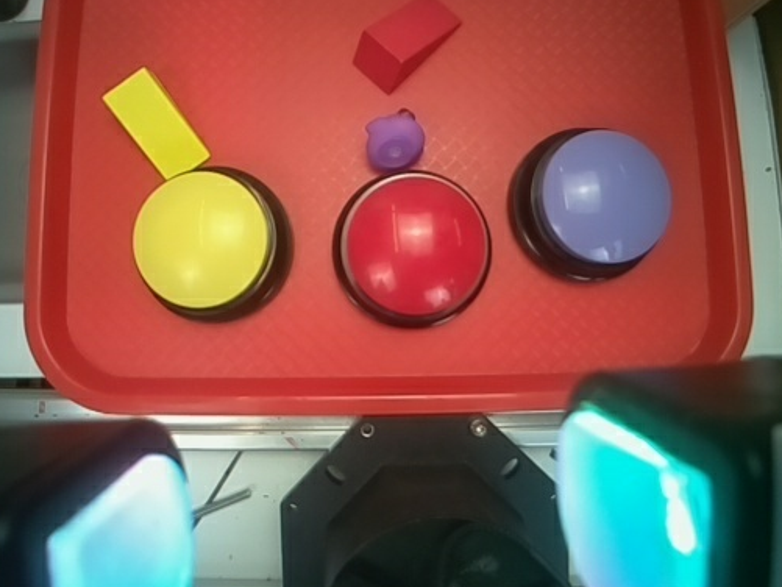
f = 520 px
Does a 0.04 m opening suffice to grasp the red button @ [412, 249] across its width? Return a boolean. false
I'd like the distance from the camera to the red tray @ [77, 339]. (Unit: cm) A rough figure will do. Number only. 29
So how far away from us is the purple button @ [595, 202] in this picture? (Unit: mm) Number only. 264
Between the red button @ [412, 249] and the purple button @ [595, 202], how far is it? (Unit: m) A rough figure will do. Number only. 0.10
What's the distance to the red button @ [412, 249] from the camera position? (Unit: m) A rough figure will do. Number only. 0.26
